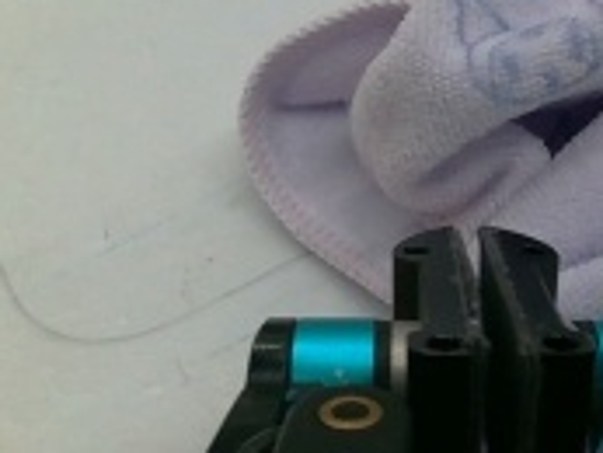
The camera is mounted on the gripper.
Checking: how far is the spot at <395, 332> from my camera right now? Around 8.7 cm.
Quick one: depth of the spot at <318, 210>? Around 16.1 cm.
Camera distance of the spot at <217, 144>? Around 17.7 cm.
